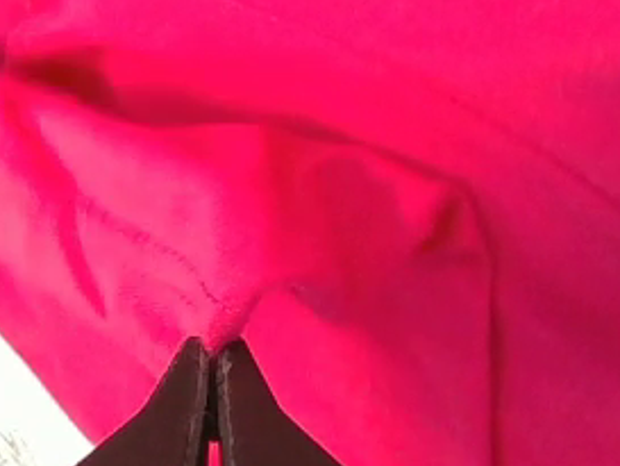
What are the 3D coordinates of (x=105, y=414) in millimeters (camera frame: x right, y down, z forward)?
(-65, 57, 277)

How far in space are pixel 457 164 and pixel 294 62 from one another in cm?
4.2

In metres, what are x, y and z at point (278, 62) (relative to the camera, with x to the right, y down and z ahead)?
(-0.007, -0.037, 0.194)

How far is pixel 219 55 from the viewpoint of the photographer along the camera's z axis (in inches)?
7.98

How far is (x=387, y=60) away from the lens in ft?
0.58

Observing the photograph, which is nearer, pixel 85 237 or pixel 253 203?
pixel 253 203

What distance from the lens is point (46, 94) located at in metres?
0.21

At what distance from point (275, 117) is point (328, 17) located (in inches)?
1.02

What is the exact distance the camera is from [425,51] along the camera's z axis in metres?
0.17

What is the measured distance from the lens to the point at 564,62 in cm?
15.8

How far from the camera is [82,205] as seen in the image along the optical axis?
7.62 inches

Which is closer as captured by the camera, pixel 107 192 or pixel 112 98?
pixel 107 192

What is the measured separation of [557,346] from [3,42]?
171 millimetres

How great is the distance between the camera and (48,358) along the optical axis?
0.958 feet

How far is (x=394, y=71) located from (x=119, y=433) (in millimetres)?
103

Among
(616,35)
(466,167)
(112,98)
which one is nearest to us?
(616,35)

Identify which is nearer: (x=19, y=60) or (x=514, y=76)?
(x=514, y=76)

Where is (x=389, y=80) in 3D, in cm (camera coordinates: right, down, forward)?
(1.5, -3.0, 17.9)

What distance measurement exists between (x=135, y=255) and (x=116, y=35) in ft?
0.21

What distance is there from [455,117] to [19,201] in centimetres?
9.9

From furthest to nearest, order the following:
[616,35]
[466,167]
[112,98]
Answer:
[112,98] → [466,167] → [616,35]

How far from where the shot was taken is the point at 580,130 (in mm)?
160

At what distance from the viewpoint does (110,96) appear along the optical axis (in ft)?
0.74
